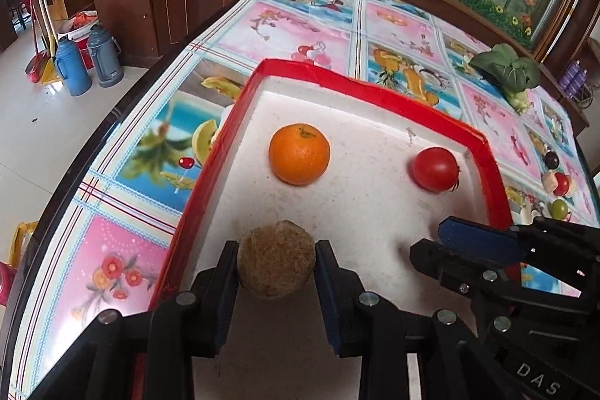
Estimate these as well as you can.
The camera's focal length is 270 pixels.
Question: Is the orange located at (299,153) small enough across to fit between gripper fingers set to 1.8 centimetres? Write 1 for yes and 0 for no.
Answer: 0

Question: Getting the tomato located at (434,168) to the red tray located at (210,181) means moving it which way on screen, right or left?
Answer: left

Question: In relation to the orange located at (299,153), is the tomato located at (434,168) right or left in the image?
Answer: right

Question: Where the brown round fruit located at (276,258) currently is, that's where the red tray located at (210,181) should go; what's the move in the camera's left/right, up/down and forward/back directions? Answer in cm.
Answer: right: 3.3, then down: 2.9, then back: 3.2

